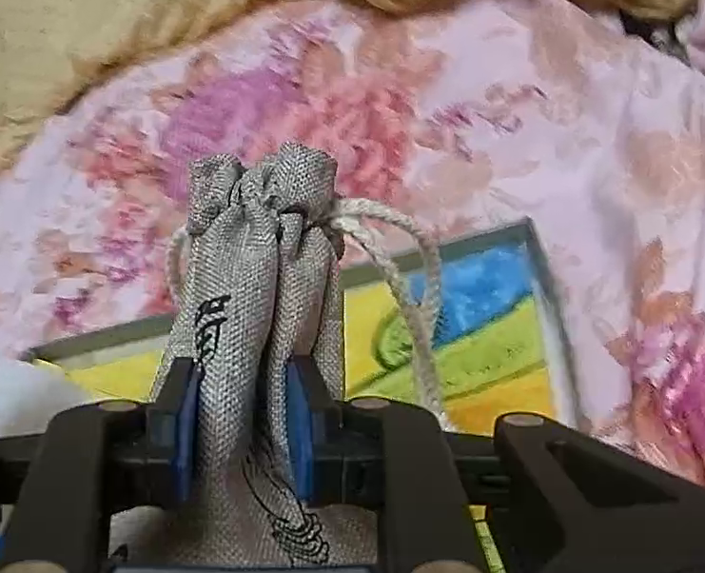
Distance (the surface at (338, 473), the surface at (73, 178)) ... 560 mm.
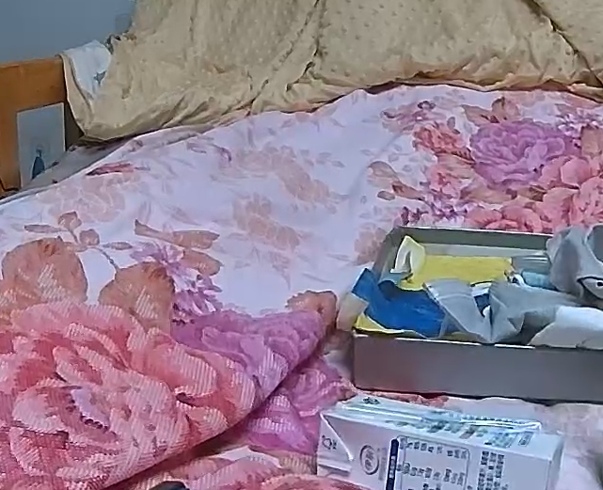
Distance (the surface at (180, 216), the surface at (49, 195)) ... 96 mm.
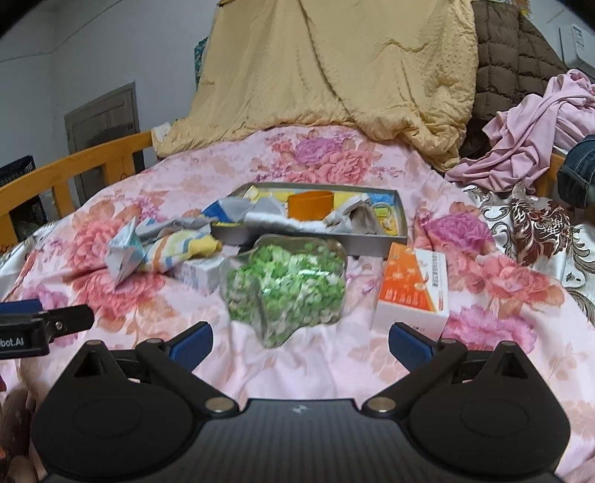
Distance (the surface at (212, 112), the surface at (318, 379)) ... 1103 mm.
